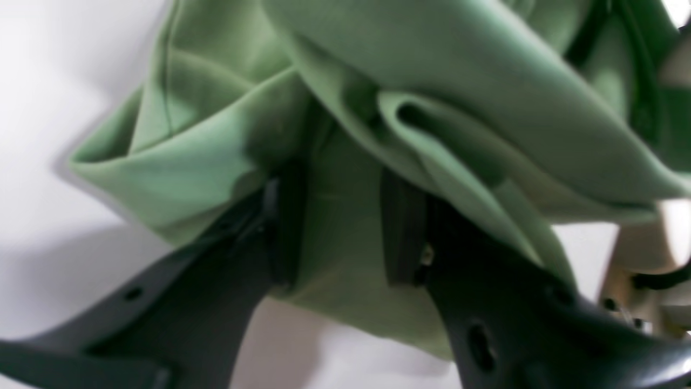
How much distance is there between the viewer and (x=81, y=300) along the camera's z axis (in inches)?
3.58

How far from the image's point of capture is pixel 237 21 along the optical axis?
9.8 centimetres

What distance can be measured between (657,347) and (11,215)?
153 millimetres

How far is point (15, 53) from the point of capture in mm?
79

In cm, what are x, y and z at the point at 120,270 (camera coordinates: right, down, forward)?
(-7.6, 2.4, 9.5)

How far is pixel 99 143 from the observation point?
9.2 cm

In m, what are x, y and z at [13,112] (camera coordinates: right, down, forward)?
(-0.097, -0.025, 0.082)

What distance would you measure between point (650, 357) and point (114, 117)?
14.0cm

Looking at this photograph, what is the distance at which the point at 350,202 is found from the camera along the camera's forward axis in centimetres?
11.5

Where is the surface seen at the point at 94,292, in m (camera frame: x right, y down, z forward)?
(-0.082, 0.030, 0.092)

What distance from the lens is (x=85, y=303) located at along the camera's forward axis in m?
0.091

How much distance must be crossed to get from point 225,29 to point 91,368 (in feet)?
0.322

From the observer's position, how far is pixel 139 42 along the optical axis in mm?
93

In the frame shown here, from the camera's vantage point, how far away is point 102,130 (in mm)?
92

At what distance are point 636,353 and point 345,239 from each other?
8.7 cm

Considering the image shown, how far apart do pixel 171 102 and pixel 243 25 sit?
0.035 meters

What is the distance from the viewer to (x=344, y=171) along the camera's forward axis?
0.111 metres
